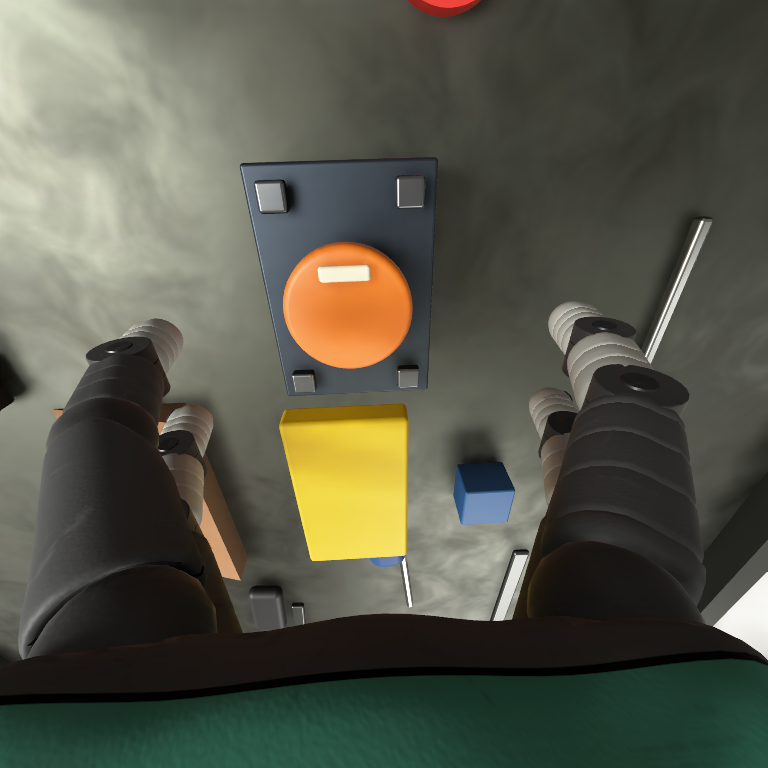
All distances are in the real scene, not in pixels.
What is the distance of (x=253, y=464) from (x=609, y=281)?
363 millimetres

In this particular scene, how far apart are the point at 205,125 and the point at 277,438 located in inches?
9.77

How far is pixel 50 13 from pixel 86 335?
0.19 meters

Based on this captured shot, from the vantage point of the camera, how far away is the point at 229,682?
0.03 meters

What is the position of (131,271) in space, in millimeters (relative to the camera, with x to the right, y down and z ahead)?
(-184, -82, 254)

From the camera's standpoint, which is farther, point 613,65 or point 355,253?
point 613,65

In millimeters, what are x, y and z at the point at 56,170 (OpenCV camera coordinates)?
(-206, -135, 219)

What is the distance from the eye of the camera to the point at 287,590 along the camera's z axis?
0.49 m

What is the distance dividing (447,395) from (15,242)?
34.2 cm

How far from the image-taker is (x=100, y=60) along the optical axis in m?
0.19

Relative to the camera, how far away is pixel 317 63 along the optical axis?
198 millimetres

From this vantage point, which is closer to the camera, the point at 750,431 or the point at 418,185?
the point at 418,185

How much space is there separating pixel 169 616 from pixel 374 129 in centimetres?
25.5

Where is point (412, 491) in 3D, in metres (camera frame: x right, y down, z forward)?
(0.032, 0.121, 0.392)

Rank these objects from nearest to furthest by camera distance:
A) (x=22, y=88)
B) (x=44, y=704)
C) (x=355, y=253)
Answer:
(x=44, y=704)
(x=355, y=253)
(x=22, y=88)

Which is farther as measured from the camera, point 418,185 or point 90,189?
point 90,189

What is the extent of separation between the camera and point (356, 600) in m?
0.51

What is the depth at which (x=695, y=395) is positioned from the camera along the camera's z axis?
33.8cm

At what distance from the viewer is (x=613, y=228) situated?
0.25 meters

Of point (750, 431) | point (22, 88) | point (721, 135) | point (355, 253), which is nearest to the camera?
point (355, 253)

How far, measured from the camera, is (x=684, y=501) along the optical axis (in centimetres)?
5.0

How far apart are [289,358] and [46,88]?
0.664ft

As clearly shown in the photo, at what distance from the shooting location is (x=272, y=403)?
320 mm
